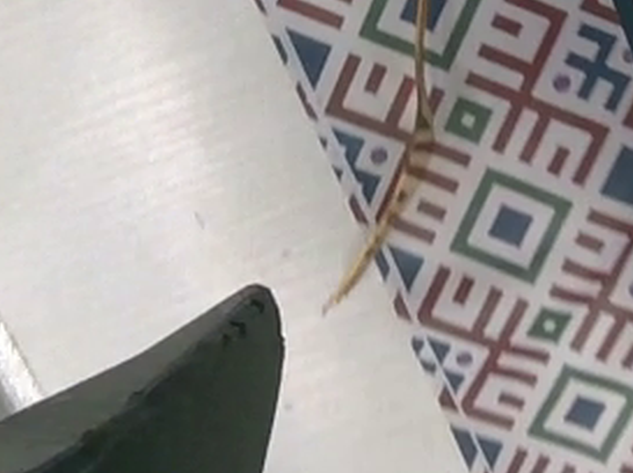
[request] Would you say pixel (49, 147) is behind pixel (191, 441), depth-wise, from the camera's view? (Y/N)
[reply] Y
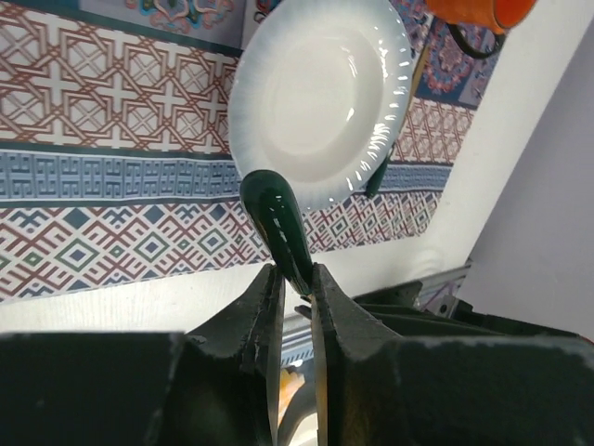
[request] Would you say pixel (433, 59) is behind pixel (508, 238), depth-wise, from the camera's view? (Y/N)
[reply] N
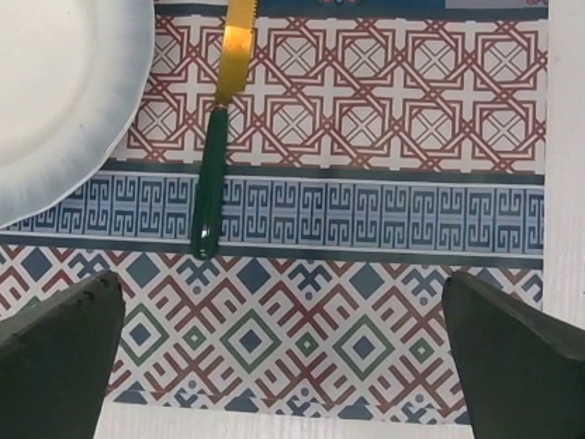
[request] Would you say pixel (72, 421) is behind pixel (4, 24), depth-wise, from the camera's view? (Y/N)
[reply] N
